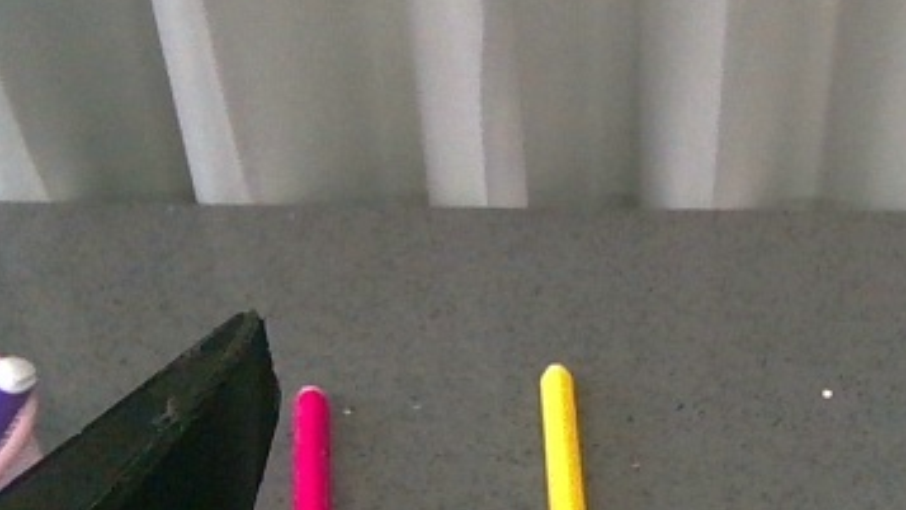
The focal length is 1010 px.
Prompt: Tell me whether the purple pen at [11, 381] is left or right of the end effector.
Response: Left

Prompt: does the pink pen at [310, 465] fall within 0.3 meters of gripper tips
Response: No

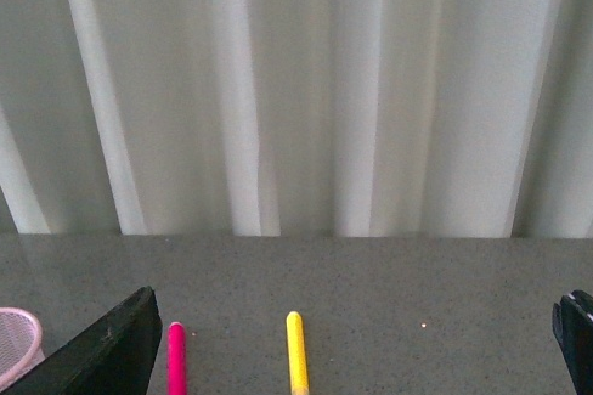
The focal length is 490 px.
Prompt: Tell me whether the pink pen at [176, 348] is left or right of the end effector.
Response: Left

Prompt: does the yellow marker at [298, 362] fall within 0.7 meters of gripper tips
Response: Yes

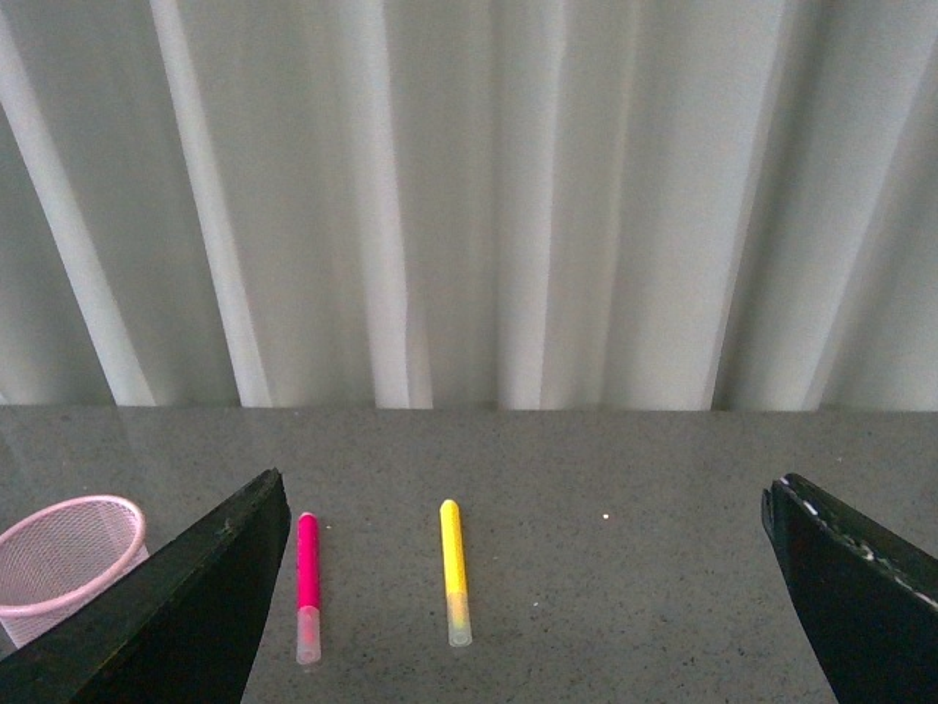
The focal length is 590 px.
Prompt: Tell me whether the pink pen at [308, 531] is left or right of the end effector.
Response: Left

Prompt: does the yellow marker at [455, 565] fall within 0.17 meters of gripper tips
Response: No

